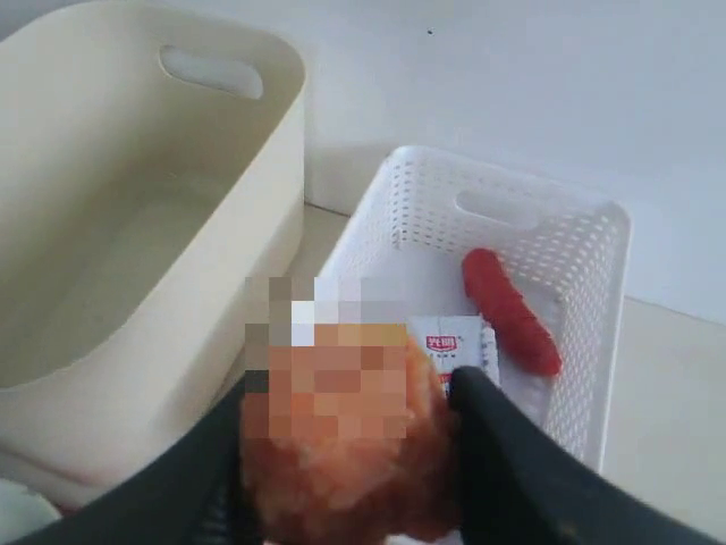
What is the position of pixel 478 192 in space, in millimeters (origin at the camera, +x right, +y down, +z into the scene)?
(75, -36, 355)

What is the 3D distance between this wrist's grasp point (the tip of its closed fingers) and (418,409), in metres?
0.029

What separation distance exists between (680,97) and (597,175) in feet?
0.208

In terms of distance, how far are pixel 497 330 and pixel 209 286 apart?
0.180m

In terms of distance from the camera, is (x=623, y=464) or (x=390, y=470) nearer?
(x=390, y=470)

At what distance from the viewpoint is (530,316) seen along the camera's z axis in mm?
346

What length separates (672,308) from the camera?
382mm

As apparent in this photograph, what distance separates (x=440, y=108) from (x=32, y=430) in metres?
0.260

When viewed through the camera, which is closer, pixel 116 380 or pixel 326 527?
pixel 326 527

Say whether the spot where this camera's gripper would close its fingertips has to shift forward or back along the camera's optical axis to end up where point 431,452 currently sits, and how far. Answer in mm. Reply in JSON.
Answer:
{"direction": "back", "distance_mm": 29}

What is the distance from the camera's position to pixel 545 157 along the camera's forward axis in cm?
33.0

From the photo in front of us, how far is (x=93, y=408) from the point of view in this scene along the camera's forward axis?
0.726 ft

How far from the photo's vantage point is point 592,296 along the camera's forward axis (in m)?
0.322

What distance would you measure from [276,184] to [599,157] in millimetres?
181

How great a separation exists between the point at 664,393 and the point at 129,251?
368mm

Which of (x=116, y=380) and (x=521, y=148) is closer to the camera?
(x=116, y=380)

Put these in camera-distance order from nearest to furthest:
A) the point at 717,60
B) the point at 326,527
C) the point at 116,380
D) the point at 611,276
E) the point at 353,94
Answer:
1. the point at 326,527
2. the point at 116,380
3. the point at 717,60
4. the point at 611,276
5. the point at 353,94

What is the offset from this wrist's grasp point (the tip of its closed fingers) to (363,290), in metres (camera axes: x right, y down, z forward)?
(0.000, -0.007, 0.255)

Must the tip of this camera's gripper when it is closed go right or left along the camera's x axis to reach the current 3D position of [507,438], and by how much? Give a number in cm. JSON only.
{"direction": "right", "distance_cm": 2.1}

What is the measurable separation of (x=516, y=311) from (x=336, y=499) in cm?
28.5

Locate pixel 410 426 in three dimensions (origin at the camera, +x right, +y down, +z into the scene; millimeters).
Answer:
(8, 28, 90)

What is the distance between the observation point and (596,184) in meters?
0.330

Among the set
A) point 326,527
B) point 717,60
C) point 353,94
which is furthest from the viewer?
point 353,94

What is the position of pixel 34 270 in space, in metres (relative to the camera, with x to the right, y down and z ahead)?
(-0.220, 0.014, 0.382)

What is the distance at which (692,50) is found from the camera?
0.254m

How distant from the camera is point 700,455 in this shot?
0.322m

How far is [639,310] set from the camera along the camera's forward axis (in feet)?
1.257
